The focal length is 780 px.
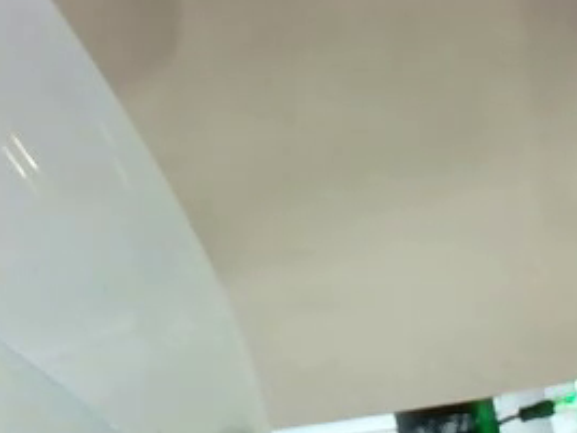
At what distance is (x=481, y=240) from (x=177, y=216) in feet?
0.383

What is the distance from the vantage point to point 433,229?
0.293 meters

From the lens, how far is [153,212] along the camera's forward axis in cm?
26.7

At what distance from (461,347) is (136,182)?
171mm

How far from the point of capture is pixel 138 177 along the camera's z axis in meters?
0.261

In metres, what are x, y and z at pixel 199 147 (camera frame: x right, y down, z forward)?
(-0.030, -0.023, 0.260)

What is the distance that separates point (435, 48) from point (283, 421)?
216 millimetres

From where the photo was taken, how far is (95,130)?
0.247 meters

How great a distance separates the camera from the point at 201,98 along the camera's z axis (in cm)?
24.6

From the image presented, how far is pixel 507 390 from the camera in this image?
0.375 metres

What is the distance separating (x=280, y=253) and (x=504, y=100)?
4.01 inches

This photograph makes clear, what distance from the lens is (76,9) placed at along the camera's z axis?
221 mm

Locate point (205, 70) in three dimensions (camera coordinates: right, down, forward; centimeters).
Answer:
(-2.5, -4.6, 23.9)

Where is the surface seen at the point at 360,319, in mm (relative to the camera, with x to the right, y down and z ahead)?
(31, 44, 329)

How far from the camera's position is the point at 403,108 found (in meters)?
0.254

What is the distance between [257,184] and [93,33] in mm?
80

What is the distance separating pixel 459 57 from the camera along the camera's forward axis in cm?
24.1
